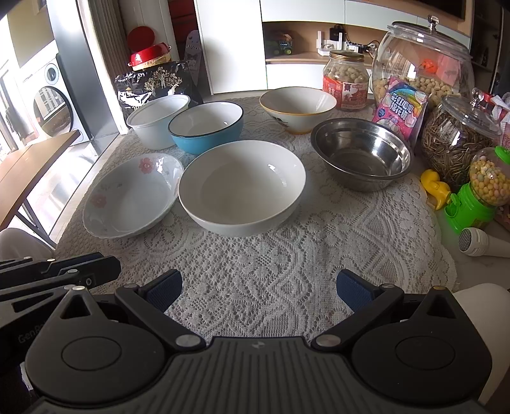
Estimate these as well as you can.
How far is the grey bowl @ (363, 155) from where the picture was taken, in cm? About 39.2 cm from the camera.
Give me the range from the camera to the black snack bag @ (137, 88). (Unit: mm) Maybe 495 mm.
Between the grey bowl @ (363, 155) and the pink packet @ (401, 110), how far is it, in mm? Estimated: 143 mm.
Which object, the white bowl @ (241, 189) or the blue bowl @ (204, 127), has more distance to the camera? Probably the blue bowl.
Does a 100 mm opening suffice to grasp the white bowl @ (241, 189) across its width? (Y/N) N
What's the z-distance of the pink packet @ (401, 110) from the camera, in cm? The camera is 38.2 cm from the pink packet @ (401, 110).
